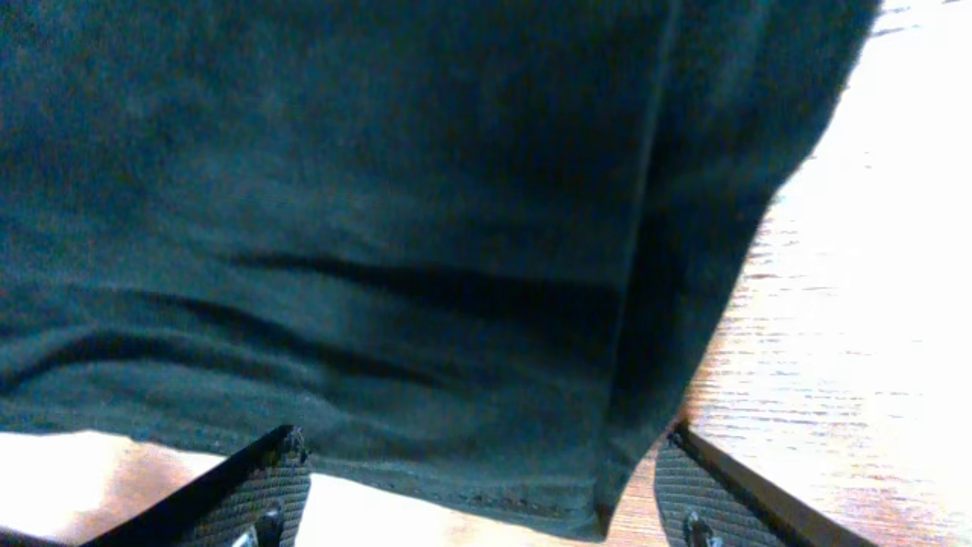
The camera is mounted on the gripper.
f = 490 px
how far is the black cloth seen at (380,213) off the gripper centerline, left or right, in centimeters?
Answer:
1.6 left
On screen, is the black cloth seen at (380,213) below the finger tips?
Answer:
no
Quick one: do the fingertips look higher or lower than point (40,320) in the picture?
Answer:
lower
